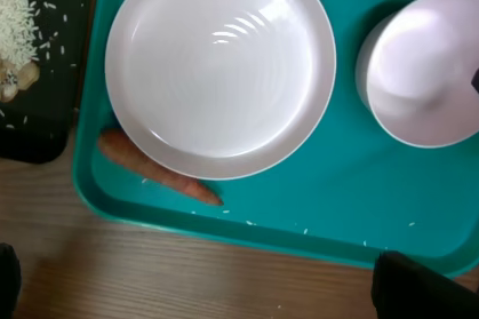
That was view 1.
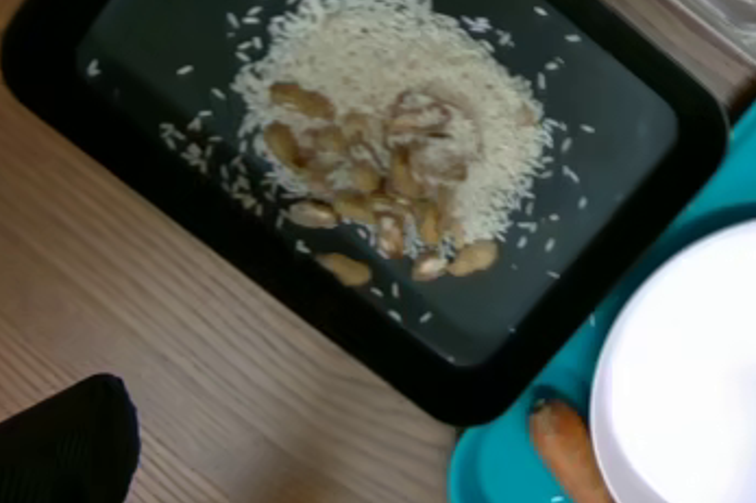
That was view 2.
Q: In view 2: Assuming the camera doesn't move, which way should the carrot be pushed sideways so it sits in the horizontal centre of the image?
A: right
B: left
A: B
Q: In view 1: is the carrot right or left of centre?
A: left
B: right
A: A
